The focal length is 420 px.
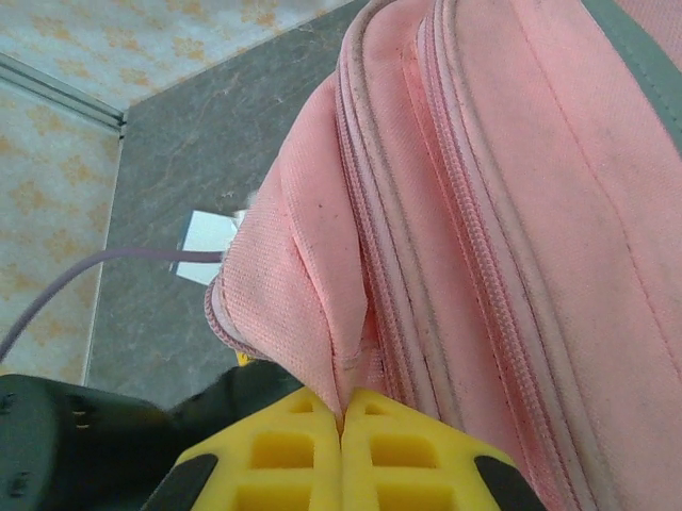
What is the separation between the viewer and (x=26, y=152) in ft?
2.259

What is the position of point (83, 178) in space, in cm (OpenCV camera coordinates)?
(-48.3, -13.6, 76.2)

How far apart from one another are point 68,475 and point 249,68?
1.862 ft

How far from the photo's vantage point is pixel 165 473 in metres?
0.155

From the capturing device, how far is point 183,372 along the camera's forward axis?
535 mm

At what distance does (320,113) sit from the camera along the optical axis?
10.1 cm

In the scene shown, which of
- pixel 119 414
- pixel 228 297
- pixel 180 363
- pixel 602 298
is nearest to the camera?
pixel 228 297

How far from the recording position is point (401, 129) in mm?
111

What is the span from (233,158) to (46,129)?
0.409 meters

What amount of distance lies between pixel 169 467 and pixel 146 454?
15mm

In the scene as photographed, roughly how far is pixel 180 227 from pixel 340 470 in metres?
0.590

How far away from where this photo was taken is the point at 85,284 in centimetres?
75.4

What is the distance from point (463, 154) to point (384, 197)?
0.027m

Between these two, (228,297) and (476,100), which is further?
(476,100)

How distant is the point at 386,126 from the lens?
0.108 meters

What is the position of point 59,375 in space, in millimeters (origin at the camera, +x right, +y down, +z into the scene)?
(-492, 212, 709)

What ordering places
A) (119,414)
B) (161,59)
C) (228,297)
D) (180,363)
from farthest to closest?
1. (161,59)
2. (180,363)
3. (119,414)
4. (228,297)

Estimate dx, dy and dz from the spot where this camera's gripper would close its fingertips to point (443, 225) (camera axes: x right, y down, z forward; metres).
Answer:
(0.026, -0.042, 0.018)

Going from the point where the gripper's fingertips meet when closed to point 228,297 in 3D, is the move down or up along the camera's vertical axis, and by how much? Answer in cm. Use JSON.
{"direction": "up", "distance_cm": 2.5}

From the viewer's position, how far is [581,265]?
0.112 metres

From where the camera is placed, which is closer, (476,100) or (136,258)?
(476,100)

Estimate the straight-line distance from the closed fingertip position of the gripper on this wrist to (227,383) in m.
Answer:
0.109

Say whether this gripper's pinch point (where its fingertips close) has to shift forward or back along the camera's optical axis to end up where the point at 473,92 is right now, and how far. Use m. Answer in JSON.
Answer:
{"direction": "forward", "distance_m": 0.024}

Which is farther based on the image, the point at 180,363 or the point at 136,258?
the point at 136,258

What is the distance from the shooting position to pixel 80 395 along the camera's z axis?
13.2 cm

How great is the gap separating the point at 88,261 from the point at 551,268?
80.9 cm

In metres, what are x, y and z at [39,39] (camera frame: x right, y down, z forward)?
(-0.453, -0.315, 0.613)
